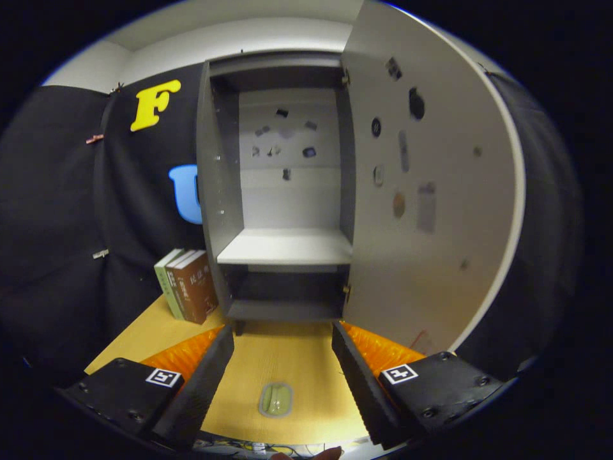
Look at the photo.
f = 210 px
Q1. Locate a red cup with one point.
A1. red cup not visible

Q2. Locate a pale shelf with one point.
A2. <285, 246>

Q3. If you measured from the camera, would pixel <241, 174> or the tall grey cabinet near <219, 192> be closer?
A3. the tall grey cabinet near <219, 192>

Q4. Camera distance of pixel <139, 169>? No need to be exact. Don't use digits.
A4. twenty-nine inches

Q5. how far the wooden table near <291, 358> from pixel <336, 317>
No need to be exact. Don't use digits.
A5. seven inches

